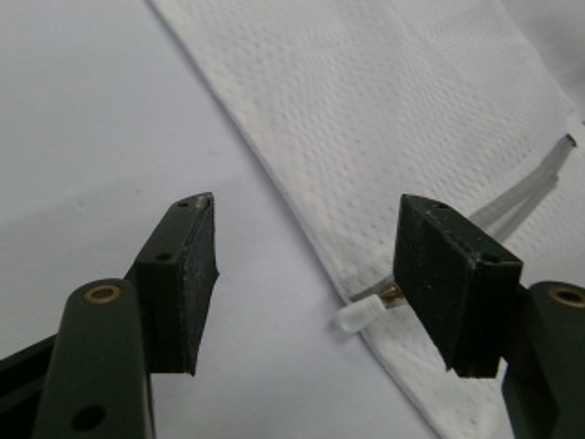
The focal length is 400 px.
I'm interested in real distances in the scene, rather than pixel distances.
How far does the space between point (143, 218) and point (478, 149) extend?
0.684 feet

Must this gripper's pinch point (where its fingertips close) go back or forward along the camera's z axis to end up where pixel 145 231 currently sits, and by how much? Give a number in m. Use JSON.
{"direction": "forward", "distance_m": 0.028}

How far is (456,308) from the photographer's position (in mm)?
81

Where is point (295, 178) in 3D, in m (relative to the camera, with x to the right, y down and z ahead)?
(0.001, -0.019, 0.181)

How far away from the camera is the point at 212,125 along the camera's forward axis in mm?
173

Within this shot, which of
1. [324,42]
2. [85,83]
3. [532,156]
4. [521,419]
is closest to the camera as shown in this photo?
[521,419]

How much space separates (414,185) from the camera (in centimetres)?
21.5

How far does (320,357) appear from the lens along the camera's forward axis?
0.500ft

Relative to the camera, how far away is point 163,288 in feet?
0.243

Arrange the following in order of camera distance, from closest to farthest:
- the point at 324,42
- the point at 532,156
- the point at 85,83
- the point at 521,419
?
the point at 521,419 → the point at 85,83 → the point at 324,42 → the point at 532,156

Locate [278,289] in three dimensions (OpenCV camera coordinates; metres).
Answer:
(-0.006, 0.028, 0.156)

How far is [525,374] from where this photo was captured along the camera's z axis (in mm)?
72

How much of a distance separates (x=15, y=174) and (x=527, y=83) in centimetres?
35.0

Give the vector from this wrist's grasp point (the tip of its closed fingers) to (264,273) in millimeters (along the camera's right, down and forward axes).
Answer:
(-14, 14, 42)

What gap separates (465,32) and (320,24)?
14.4 centimetres

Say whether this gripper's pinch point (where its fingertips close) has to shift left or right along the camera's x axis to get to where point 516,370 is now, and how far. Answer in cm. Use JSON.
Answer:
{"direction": "right", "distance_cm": 3.9}

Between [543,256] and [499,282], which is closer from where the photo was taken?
[499,282]

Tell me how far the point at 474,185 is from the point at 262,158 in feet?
0.439

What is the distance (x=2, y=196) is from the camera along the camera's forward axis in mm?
126

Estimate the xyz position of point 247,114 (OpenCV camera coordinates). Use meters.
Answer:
(-0.021, -0.049, 0.184)

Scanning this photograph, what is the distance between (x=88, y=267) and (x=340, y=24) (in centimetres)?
20.0

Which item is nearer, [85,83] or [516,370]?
[516,370]

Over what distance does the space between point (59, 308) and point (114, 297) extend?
0.068 metres

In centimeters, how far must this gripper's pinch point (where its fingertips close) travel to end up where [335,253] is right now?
6.3

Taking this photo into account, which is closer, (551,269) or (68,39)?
(68,39)

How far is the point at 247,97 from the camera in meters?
0.187

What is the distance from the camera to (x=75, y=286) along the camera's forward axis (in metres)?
0.125
